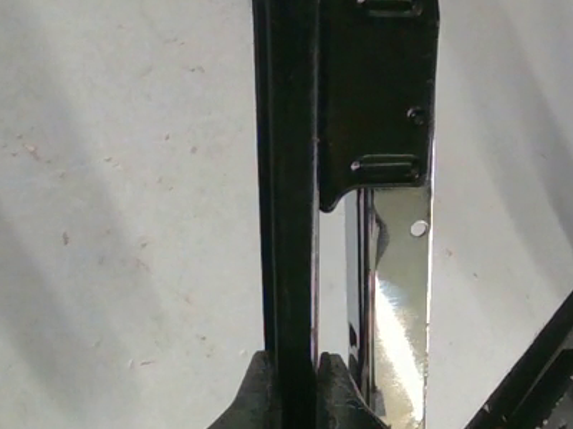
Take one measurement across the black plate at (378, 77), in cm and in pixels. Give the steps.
Real size ≈ 2.1 cm
Opposite edges: (318, 78), (434, 81)
Apparent size = sqrt((434 - 318)^2 + (81 - 78)^2) = 116 px
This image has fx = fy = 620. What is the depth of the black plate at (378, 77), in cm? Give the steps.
Depth = focal length * real size / apparent size = 620 * 2.1 / 116 = 11.2 cm
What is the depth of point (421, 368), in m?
0.132
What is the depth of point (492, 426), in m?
0.312
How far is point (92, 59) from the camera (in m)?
0.207
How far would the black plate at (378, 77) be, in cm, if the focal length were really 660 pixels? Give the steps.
Depth = focal length * real size / apparent size = 660 * 2.1 / 116 = 11.9 cm
